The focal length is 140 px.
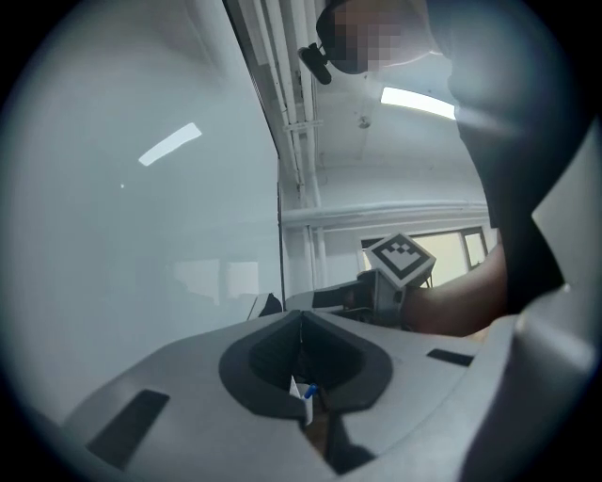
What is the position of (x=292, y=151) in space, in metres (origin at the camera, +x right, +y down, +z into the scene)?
(-0.108, -1.140, 1.614)

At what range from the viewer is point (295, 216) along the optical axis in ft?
5.992

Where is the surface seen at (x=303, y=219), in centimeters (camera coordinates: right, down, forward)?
(3.6, -28.2, 186.7)

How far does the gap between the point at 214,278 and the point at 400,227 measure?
111.63 inches

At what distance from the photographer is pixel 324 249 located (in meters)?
1.997

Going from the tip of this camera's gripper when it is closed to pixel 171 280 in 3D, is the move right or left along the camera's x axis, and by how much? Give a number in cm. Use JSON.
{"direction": "left", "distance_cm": 11.3}

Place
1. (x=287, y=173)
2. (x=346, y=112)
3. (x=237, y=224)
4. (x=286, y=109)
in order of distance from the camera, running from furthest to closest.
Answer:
(x=287, y=173)
(x=346, y=112)
(x=286, y=109)
(x=237, y=224)

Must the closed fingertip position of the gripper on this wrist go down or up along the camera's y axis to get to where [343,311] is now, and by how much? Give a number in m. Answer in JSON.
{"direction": "down", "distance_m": 0.024}

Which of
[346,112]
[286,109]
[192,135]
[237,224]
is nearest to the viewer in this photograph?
[192,135]

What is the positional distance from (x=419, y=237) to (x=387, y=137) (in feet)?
6.409

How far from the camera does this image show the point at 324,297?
0.518 ft

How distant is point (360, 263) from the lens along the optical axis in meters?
2.093

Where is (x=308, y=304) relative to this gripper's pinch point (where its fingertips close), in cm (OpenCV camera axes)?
(0.2, 2.2, 4.9)

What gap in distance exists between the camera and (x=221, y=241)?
165 millimetres

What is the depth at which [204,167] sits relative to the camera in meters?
0.136

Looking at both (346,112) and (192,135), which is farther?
(346,112)

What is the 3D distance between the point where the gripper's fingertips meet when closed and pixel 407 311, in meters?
0.095

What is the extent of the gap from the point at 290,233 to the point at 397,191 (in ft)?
6.834

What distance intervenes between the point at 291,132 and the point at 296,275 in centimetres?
192.9

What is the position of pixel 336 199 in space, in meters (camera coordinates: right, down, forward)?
(0.584, -0.687, 2.226)

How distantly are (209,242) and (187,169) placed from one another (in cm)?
8.1

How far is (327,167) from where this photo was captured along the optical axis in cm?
241.3

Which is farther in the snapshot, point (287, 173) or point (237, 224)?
point (287, 173)

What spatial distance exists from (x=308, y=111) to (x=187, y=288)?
1.722 m

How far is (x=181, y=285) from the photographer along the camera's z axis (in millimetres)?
98

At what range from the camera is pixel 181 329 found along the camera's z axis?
0.086 metres

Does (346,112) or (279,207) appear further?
(346,112)
